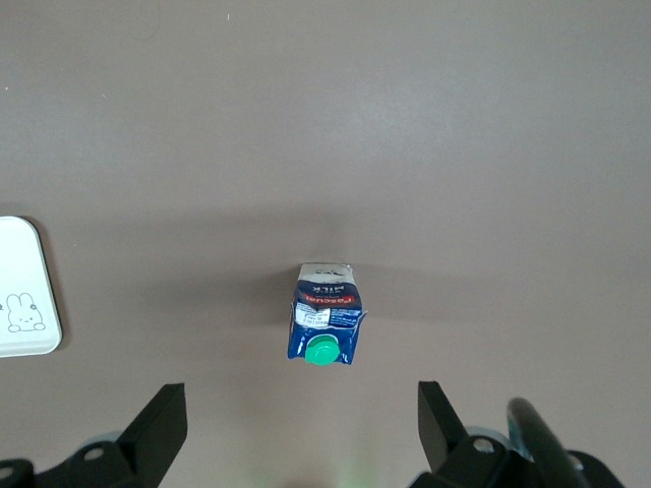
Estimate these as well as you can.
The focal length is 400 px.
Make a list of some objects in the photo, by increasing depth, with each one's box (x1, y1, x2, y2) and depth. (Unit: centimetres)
- blue milk carton: [288, 263, 365, 366], 39.0 cm
- white plastic tray: [0, 217, 62, 357], 61.2 cm

